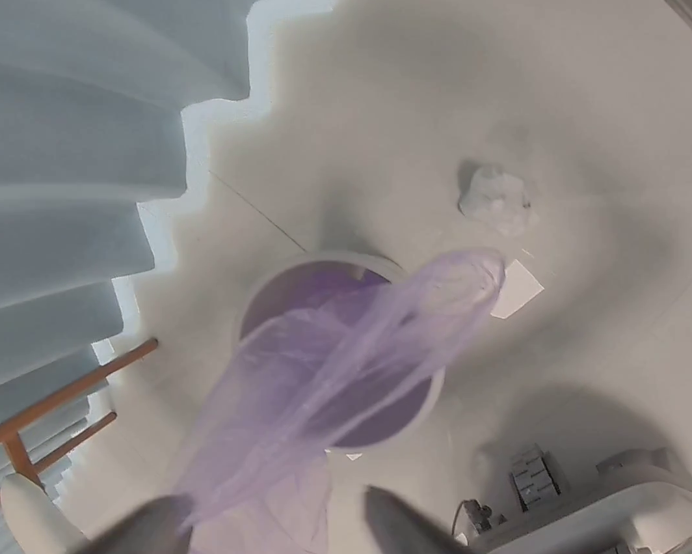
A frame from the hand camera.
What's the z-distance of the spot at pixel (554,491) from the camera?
40.3cm
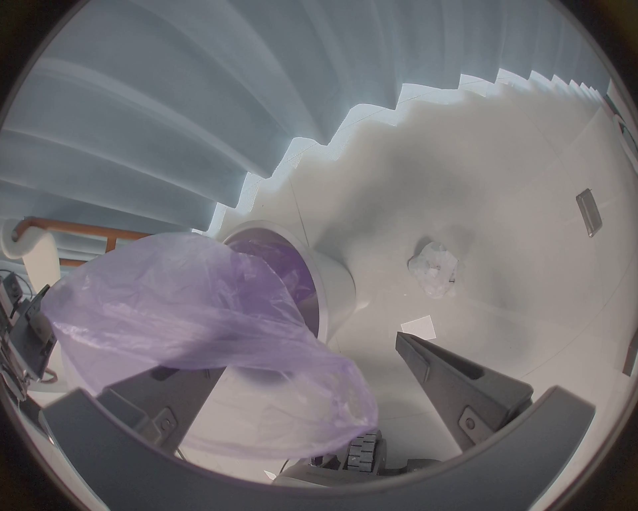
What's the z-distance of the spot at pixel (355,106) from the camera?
43.4cm
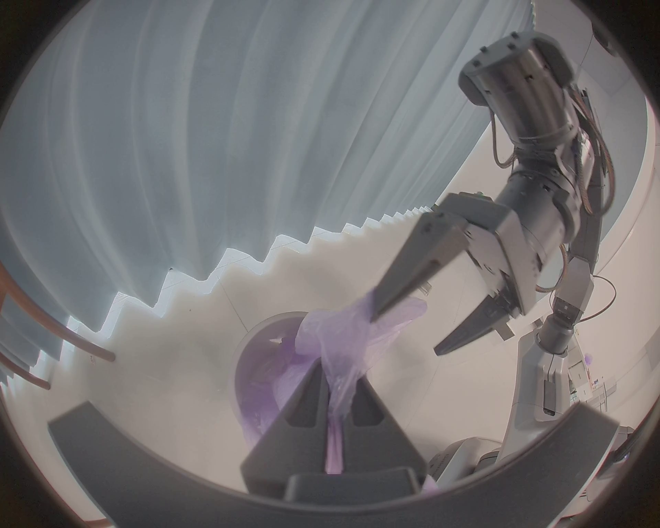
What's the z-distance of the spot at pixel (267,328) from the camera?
26.9cm
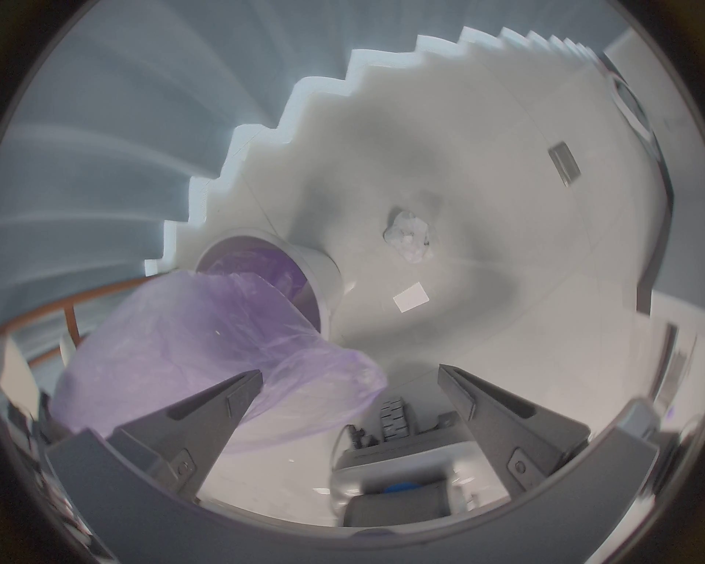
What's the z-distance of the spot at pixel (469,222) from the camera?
38.0cm
